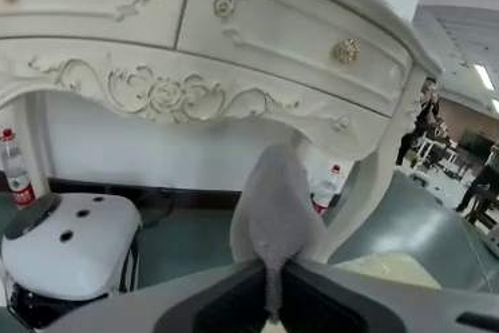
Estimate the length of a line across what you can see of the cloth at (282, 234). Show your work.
Actual size: about 4.8 cm
Edges: (235, 210), (310, 249)
Apparent size = sqrt((310 - 235)^2 + (249 - 210)^2) = 85 px
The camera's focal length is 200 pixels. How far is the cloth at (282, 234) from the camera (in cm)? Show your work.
Depth = focal length * actual size / apparent size = 200 * 4.8 / 85 = 11.3 cm
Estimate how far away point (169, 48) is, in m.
0.194
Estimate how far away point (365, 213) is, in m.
0.489
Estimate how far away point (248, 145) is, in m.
0.750
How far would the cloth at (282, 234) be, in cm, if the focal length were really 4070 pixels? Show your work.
Depth = focal length * actual size / apparent size = 4070 * 4.8 / 85 = 229.8 cm
